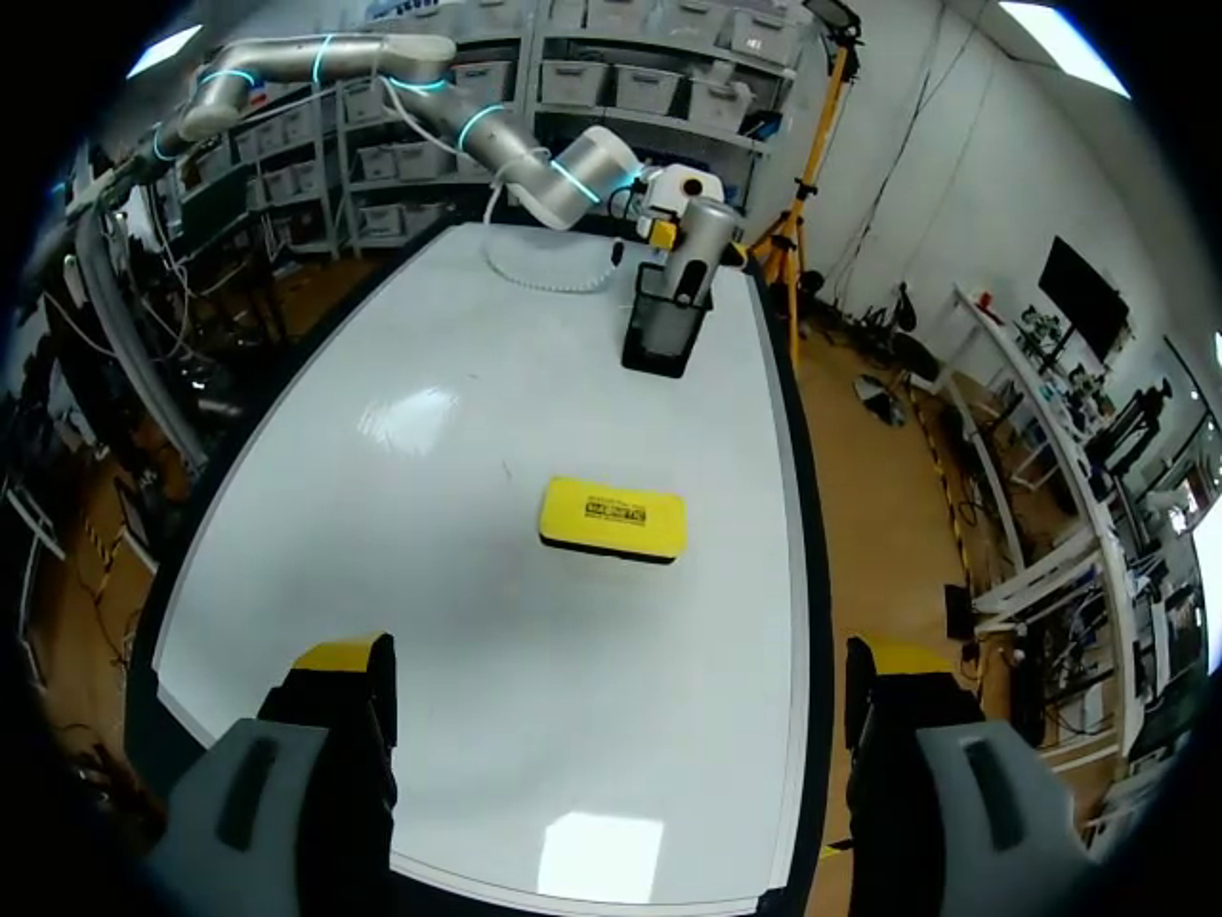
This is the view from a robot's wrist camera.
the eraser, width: 49 millimeters
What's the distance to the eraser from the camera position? 297 millimeters
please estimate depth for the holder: 388 millimeters
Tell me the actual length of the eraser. 111 millimeters
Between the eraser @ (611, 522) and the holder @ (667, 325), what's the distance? 212 millimeters
